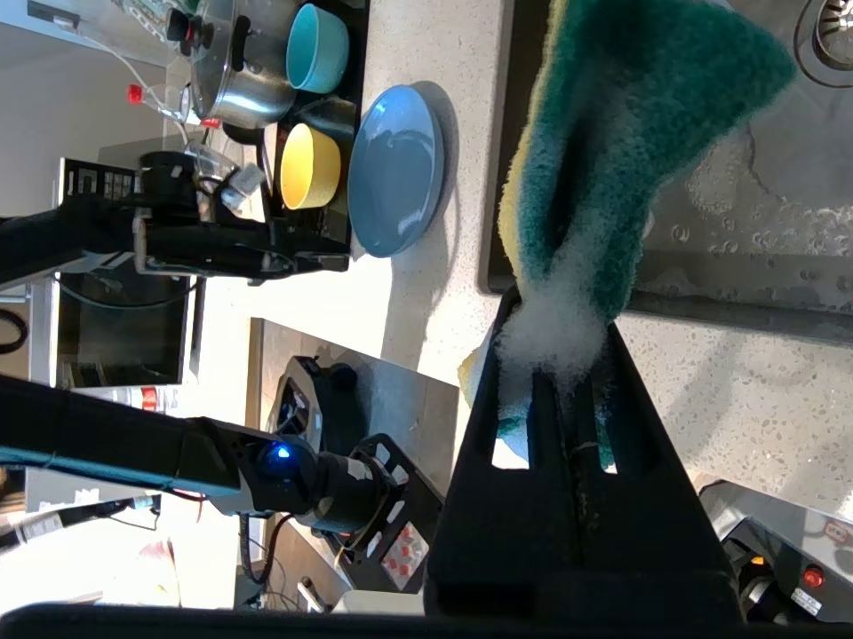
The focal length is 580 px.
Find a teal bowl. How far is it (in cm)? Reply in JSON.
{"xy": [318, 34], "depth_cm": 78.2}
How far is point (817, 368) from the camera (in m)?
0.35
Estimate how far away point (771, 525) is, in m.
0.95
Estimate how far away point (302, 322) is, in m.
0.93
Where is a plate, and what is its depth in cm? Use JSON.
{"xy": [397, 162], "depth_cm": 71.5}
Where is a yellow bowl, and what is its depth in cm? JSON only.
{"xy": [310, 158], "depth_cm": 79.7}
